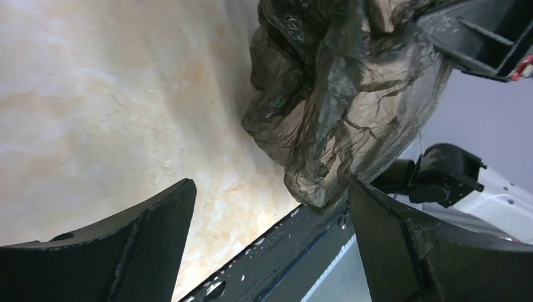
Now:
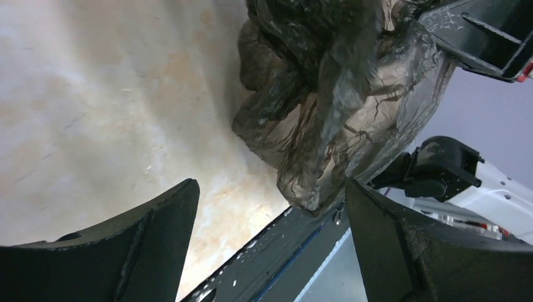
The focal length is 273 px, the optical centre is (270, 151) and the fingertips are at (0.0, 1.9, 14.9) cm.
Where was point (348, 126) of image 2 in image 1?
[352, 122]
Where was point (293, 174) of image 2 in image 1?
[297, 166]
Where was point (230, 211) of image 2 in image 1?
[240, 207]
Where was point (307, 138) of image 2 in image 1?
[309, 130]
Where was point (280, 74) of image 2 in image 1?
[285, 72]
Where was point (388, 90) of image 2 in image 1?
[387, 85]
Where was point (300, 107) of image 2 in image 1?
[303, 104]
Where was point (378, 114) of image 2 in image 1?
[380, 110]
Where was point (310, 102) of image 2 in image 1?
[313, 99]
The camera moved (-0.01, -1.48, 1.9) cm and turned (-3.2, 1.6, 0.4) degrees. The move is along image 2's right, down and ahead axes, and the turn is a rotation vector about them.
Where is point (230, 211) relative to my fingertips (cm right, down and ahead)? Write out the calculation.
In image 1: (240, 207)
Lens distortion: small
Corrected for the turn = (240, 207) rotated by (3.2, -1.6, -0.4) degrees = (233, 192)
Disparity in y = 192 - 211 = -19 px
Pixels from centre = 192 - 151 = 41 px
Depth = (focal length * move down - pixels from centre * move ahead) / disparity = (273 * (-1.48) - 41 * 1.9) / (-19) = (-404.04 - 77.9) / (-19) = -481.94 / (-19) = 25.4 cm
Right of the camera = (x - centre x) * depth / focal length = (230 - 270) * 25.4 / 273 = -3.7 cm
Down from the camera = (y - centre y) * depth / focal length = (211 - 151) * 25.4 / 273 = 5.6 cm
From the fingertips = (right, down, depth) - fingertips = (-3.7, 5.6, 25.4) - (0.0, 1.9, 14.9) = (-3.7, 3.7, 10.5) cm
Between the fingers? no
